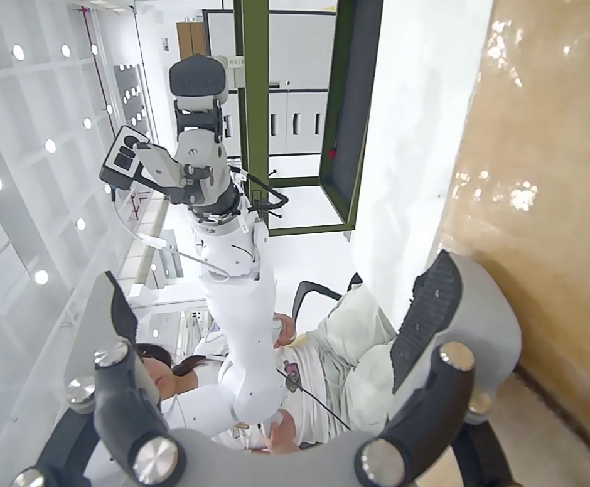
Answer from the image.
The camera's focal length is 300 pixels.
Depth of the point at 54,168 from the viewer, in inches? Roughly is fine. The depth is 183 inches.
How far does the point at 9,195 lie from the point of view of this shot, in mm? Roughly 3875 millimeters.
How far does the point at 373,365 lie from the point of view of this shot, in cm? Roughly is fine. 67 centimeters, roughly.
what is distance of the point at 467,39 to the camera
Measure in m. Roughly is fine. Depth: 0.29 meters.
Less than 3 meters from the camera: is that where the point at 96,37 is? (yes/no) no
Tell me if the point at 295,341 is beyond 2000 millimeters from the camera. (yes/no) no
